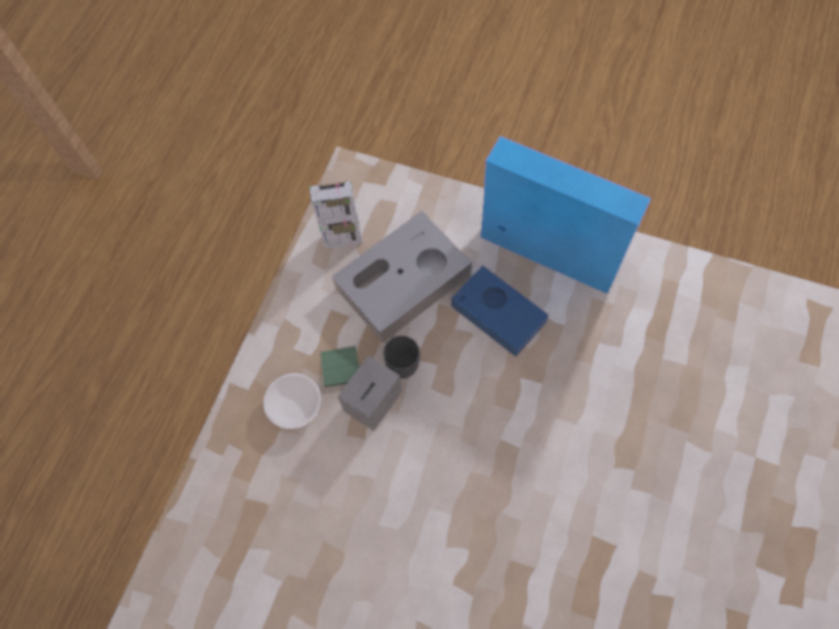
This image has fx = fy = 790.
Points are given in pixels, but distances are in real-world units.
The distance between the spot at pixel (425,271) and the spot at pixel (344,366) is 0.189m.
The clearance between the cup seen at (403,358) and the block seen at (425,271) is 0.024m.
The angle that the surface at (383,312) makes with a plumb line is 90 deg.
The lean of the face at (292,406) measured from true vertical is 90 deg.
